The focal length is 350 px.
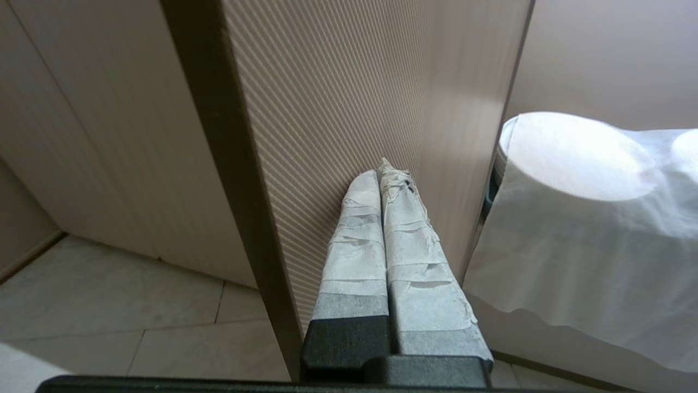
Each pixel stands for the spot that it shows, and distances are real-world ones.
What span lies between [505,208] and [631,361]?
1.397 feet

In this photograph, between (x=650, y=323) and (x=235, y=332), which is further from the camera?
(x=235, y=332)

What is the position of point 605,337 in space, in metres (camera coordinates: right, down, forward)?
(0.462, 0.254, 0.633)

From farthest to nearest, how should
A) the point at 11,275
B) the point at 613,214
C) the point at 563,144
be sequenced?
the point at 11,275 → the point at 563,144 → the point at 613,214

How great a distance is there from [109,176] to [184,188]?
227 millimetres

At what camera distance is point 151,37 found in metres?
0.537

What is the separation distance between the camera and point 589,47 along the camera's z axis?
664 mm

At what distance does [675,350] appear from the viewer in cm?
59.3

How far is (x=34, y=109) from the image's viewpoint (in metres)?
0.757

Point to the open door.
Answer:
(338, 125)

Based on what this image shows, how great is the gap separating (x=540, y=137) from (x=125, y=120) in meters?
0.786

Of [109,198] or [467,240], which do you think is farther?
[109,198]

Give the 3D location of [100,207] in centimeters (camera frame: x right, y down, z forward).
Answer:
(-69.7, 2.5, 95.4)

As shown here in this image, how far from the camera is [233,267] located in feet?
2.992

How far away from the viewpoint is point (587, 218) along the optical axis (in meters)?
0.515

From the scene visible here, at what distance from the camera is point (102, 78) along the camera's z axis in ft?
2.055

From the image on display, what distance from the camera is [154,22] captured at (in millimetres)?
516

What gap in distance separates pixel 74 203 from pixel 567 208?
1219 millimetres
